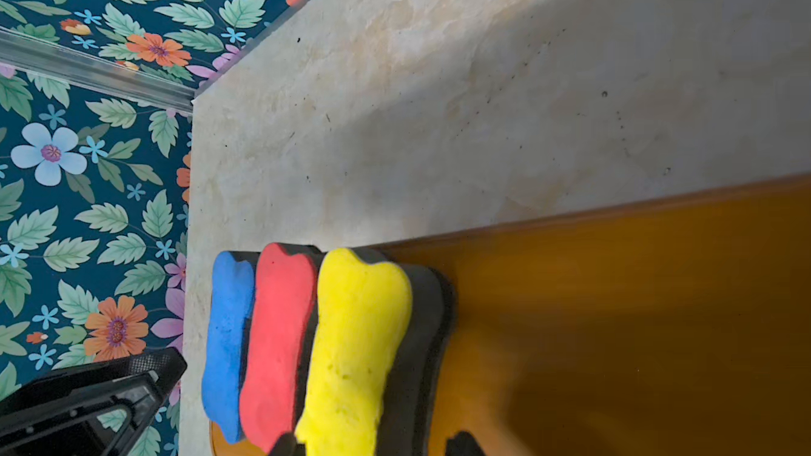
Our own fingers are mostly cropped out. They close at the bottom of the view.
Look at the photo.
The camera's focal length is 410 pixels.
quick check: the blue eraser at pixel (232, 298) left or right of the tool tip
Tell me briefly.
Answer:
For the blue eraser at pixel (232, 298), it's left.
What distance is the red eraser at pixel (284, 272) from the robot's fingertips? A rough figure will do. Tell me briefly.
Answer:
Around 6 cm to the red eraser at pixel (284, 272).
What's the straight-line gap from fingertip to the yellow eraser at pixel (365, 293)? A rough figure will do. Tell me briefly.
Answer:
Estimated at 4 cm.
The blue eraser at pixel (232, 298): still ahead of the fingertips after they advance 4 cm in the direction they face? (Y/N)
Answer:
Y
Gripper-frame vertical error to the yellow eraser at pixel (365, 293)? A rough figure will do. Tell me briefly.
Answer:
Move 2 cm up.
